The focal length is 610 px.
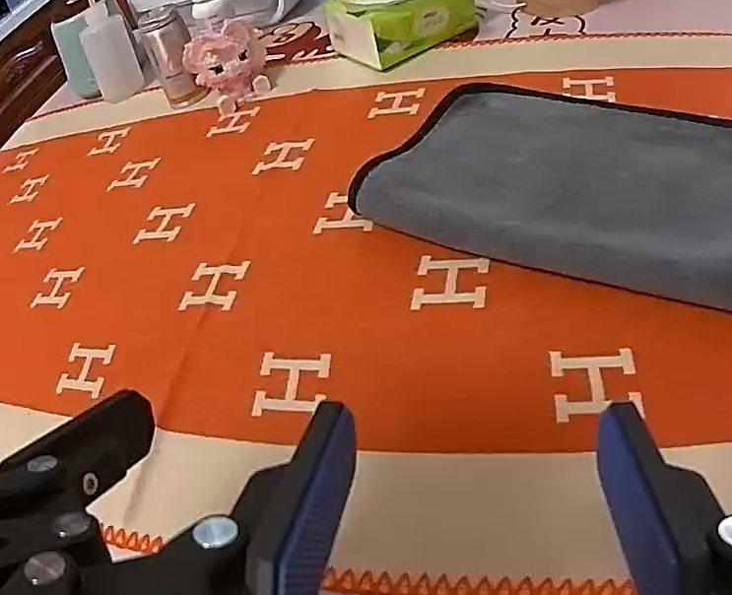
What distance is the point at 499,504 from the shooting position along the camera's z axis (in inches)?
10.92

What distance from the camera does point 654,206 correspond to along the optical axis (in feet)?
1.169

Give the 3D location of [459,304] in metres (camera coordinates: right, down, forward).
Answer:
(0.057, 0.005, 0.364)

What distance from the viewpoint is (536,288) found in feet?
1.171

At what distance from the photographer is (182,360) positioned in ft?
1.298

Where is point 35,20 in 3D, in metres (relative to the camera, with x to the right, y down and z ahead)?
(-1.064, -0.812, 1.525)

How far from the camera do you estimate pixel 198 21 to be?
666 millimetres

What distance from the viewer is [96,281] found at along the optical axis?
47.9 cm

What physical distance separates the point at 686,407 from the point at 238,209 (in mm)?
365

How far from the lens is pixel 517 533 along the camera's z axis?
266 millimetres

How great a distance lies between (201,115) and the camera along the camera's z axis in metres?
0.620

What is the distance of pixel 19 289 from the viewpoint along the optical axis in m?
0.507

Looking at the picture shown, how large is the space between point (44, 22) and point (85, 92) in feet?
3.810

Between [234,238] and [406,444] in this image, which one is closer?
[406,444]

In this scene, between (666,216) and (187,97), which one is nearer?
(666,216)

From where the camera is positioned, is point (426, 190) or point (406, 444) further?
point (426, 190)

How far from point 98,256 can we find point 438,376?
0.335 meters

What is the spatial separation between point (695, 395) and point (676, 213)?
5.12 inches

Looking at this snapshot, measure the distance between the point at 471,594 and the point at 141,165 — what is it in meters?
0.511

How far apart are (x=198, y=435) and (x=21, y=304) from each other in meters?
0.265

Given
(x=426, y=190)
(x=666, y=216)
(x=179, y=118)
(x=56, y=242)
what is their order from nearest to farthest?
1. (x=666, y=216)
2. (x=426, y=190)
3. (x=56, y=242)
4. (x=179, y=118)

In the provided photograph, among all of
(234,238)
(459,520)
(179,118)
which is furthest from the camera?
(179,118)

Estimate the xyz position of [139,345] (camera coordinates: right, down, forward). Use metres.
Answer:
(-0.165, 0.036, 0.415)
